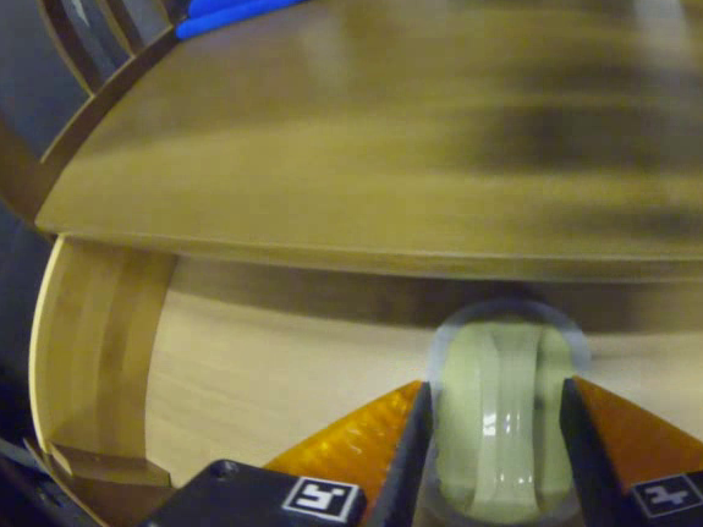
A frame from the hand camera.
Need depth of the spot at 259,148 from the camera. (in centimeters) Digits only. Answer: 12.4
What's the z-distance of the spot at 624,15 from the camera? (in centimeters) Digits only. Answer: 10.7
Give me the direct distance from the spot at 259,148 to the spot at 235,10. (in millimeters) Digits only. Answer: 213
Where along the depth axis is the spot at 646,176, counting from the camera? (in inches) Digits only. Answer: 2.8
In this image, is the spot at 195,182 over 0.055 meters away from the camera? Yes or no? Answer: Yes.
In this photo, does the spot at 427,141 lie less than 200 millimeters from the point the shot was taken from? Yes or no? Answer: Yes.
